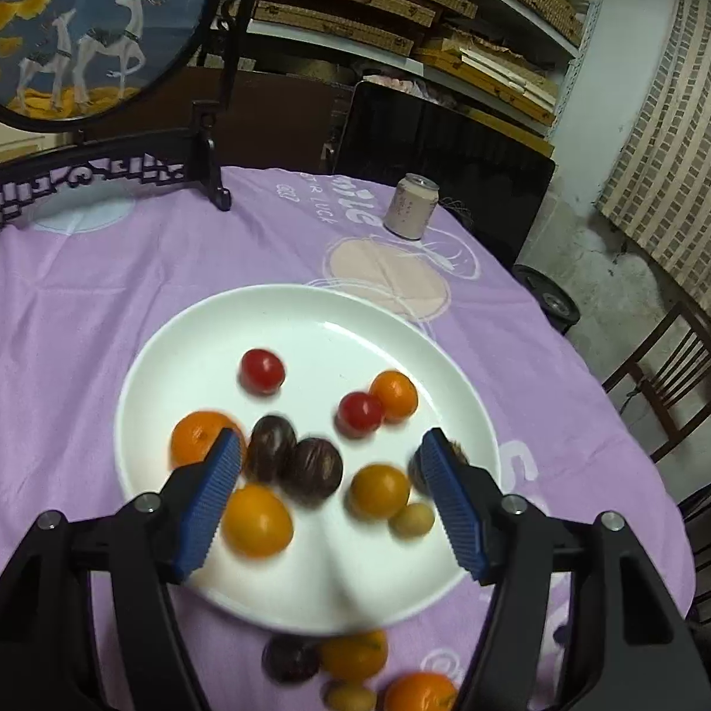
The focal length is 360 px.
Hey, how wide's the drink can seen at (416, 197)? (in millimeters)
61 mm wide.

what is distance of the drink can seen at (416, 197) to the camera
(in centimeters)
About 47.6 cm from the camera.

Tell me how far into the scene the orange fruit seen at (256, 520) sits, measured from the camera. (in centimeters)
About 15.9 cm.

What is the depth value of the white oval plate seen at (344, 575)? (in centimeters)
The white oval plate seen at (344, 575) sits about 17.5 cm away.

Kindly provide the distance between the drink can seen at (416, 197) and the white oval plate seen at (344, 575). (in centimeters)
roughly 46.8 cm

